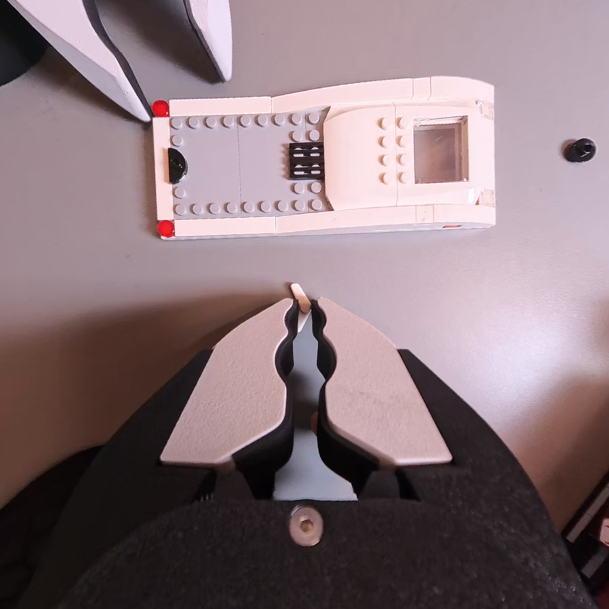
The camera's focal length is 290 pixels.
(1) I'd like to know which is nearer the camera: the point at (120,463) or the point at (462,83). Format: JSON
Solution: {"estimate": "point at (120,463)"}
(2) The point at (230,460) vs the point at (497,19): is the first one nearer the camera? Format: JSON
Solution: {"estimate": true}
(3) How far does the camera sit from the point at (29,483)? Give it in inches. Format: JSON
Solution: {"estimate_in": 5.5}
